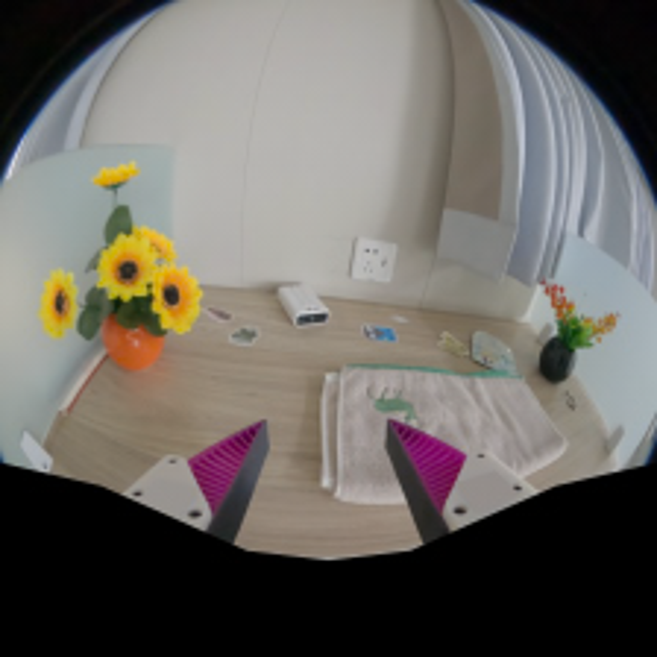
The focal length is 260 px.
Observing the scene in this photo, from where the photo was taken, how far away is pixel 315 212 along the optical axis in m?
0.461

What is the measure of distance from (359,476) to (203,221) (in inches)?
20.48

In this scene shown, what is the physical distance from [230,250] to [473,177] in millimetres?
496

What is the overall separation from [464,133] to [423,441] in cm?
49.9

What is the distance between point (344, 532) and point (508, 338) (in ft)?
1.899

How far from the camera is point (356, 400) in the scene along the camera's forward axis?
0.964 ft

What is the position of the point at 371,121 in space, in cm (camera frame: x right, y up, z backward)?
(7.9, 38.6, -35.8)

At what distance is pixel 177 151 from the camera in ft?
1.161

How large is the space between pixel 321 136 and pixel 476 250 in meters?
0.346

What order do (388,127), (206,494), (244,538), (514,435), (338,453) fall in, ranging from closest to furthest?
(206,494)
(244,538)
(338,453)
(514,435)
(388,127)

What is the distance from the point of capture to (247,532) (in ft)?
0.522

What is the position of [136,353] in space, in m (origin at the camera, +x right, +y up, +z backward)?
(-0.247, -0.033, -0.258)

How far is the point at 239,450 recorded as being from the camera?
0.115m

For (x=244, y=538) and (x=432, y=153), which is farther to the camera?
(x=432, y=153)

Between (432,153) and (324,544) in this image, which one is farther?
(432,153)

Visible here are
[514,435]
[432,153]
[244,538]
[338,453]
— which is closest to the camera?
[244,538]

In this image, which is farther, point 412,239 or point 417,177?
point 412,239

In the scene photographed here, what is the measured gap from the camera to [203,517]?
0.059m

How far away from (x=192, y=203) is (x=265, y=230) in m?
0.174

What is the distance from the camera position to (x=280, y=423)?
0.273 m

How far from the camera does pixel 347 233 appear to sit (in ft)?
1.596

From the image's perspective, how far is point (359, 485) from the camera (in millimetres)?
200

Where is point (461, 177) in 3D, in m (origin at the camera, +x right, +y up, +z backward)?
(0.240, 0.271, -0.356)
